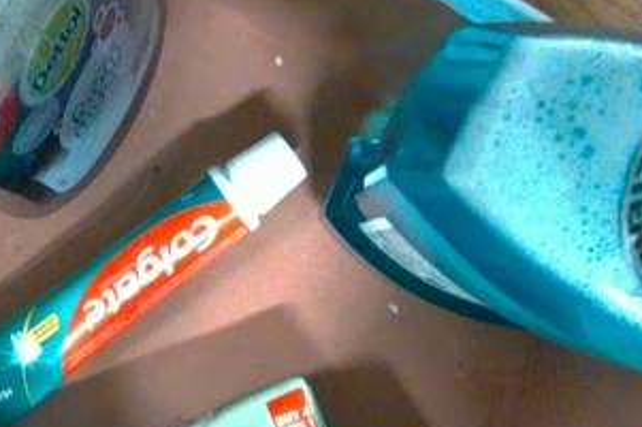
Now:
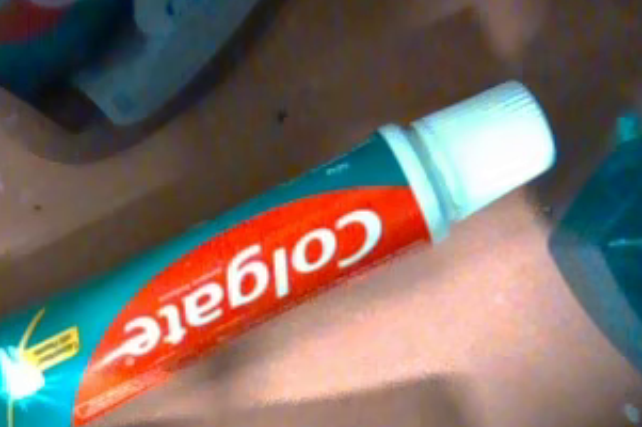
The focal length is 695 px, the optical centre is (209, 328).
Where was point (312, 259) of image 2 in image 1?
[182, 249]
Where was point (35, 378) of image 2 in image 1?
[36, 349]
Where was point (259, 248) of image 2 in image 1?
[151, 248]
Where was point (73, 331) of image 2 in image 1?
[54, 316]
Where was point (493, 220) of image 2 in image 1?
[288, 209]
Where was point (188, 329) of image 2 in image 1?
[121, 302]
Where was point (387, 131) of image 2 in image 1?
[211, 170]
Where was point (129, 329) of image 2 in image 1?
[86, 308]
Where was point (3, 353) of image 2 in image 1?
[14, 337]
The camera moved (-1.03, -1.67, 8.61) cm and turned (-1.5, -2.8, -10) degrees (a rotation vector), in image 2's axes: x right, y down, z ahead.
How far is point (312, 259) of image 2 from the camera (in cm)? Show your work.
Same point in image 1: (182, 249)
Lens distortion: small
With the camera's turn undone = (182, 249) rotated by (1.5, 2.8, 10) degrees = (232, 230)
Disparity in x = 232 - 312 = -80 px
Pixels from centre = 232 - 209 = 23 px
Depth = (focal length * move right - pixels from centre * move ahead) / disparity = (695 * (-1.03) - 23 * 8.61) / (-80) = (-715.85 - 198.03) / (-80) = -913.88 / (-80) = 11.4 cm
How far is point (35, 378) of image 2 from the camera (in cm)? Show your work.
Same point in image 1: (36, 349)
Lens distortion: small
With the camera's turn undone = (36, 349) rotated by (1.5, 2.8, 10) degrees = (72, 304)
Disparity in y = 304 - 378 = -74 px
Pixels from centre = 304 - 328 = -24 px
Depth = (focal length * move down - pixels from centre * move ahead) / disparity = (695 * (-1.67) - (-24) * 8.61) / (-74) = (-1160.65 - (-206.64)) / (-74) = -954.01 / (-74) = 12.9 cm
